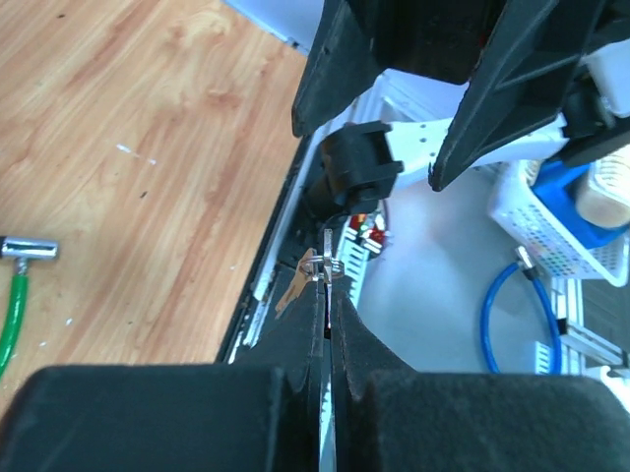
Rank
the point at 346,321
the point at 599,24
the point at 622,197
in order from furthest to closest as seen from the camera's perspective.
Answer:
the point at 622,197 → the point at 599,24 → the point at 346,321

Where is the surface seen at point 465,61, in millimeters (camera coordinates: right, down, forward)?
(65, -76, 183)

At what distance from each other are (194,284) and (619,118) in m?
0.470

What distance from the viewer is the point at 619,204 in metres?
0.611

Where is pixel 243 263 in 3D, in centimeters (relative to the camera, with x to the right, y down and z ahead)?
(-8.1, 3.1, 48.7)

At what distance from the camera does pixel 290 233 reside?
524mm

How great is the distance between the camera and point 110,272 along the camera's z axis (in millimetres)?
417

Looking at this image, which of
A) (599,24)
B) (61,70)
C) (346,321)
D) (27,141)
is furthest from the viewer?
(61,70)

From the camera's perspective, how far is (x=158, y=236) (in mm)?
452

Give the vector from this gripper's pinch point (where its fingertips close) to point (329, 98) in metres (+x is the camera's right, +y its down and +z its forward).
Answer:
(0.001, -0.072, 0.013)

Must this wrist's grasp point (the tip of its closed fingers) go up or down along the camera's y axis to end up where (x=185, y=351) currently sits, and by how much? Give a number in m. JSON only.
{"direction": "down", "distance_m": 0.095}

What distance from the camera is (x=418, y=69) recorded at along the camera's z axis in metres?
0.195

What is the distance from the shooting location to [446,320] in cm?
60.1

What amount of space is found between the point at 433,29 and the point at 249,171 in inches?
14.79

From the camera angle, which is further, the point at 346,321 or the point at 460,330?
the point at 460,330

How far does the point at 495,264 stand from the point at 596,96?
12.57 inches

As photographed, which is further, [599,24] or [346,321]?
[599,24]

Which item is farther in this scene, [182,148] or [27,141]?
[182,148]

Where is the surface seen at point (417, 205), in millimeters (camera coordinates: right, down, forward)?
(160, -48, 656)

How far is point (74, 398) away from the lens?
0.033 meters

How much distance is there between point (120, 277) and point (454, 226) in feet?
1.612

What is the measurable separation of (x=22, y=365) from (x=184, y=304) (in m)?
0.143

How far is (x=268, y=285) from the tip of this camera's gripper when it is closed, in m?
0.350

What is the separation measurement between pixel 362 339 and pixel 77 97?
0.488 meters

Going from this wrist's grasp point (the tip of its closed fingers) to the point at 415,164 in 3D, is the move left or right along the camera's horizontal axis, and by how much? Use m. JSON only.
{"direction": "right", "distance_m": 0.100}

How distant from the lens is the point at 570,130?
44.3cm

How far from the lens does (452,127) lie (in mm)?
126
